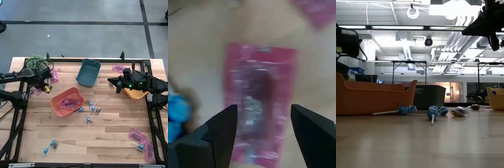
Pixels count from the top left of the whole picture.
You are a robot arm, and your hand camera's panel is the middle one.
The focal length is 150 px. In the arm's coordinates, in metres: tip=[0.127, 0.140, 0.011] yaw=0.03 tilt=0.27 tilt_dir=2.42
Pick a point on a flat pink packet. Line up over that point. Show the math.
Flat pink packet: pixel (258, 101)
Spot straight below the gripper: (269, 102)
Offset right in the image ≈ -0.009 m
Offset up in the image ≈ 0.000 m
Image right, in the arm's axes = (cos(yaw), sin(yaw)) = (cos(0.03), sin(0.03)) = (1.000, 0.030)
Image up, in the arm's axes = (-sin(yaw), cos(yaw)) = (-0.030, 1.000)
Move = offset right × image right + offset up × image up = -0.009 × (1.000, 0.030) + 0.000 × (-0.030, 1.000) = (-0.009, 0.000) m
New position = tip + move = (0.127, 0.140) + (-0.009, 0.000) = (0.118, 0.140) m
Distance to move = √((-0.009)² + 0.000²) = 0.009 m
Lined up to begin with (within 0.02 m)? 0.009 < 0.02, so yes
